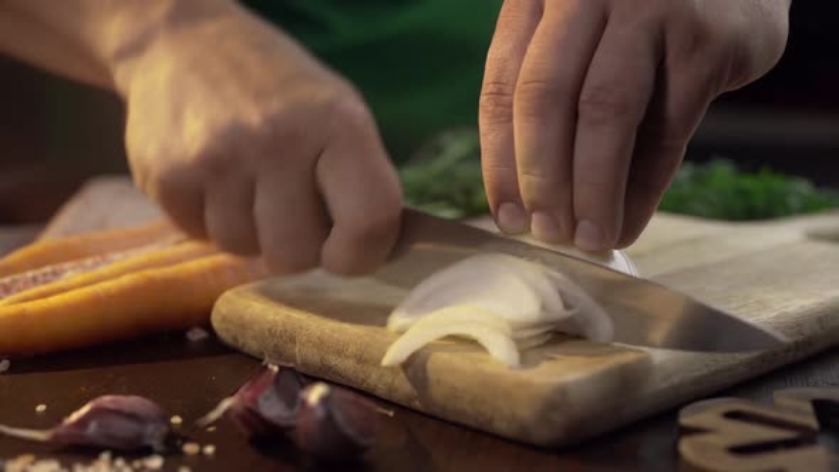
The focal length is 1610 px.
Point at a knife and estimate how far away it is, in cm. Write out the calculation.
Location: (602, 283)
Edges: (400, 238), (781, 346)
Apparent span = sqrt((781 - 400)^2 + (346 - 238)^2) = 396 px
True span: about 16.5 cm
Distance = focal length * true span / apparent span = 1610 * 16.5 / 396 = 67.1 cm
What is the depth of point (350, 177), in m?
0.748
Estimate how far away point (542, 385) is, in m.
0.612
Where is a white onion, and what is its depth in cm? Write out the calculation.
Location: (494, 307)
Edges: (391, 313), (596, 304)
Apparent span = sqrt((596 - 391)^2 + (313 - 304)^2) = 205 px
True span: about 8.5 cm
Distance = focal length * true span / apparent span = 1610 * 8.5 / 205 = 66.8 cm
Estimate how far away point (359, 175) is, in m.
0.748
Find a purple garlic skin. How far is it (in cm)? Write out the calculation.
Location: (115, 424)
Edges: (53, 430), (168, 422)
Apparent span = sqrt((168 - 53)^2 + (430 - 422)^2) = 115 px
True span: about 4.4 cm
Distance = focal length * true span / apparent span = 1610 * 4.4 / 115 = 61.6 cm
